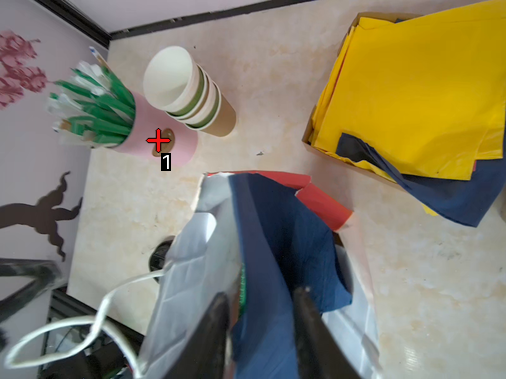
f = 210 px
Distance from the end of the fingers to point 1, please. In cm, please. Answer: 37.3 centimetres
